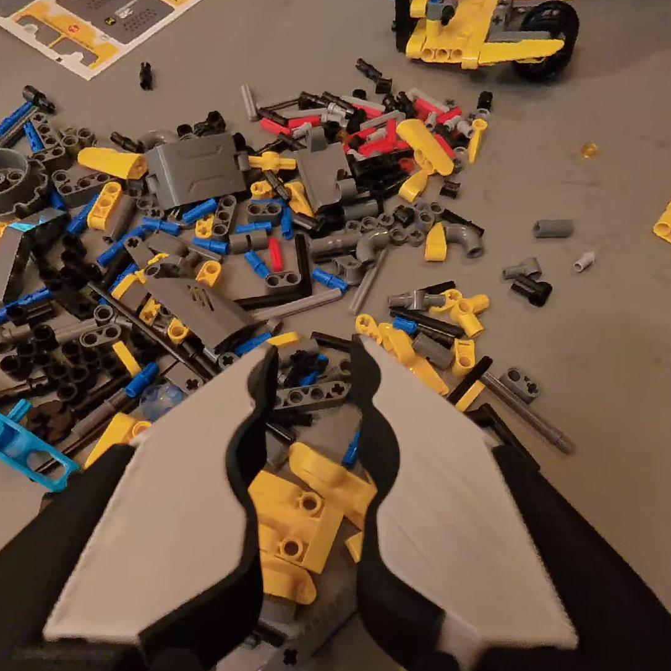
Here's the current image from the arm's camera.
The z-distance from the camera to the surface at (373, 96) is 29 cm.
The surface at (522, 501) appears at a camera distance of 8 cm.
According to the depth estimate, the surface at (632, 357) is 22 cm from the camera.
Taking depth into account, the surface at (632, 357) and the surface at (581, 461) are 6 cm apart.
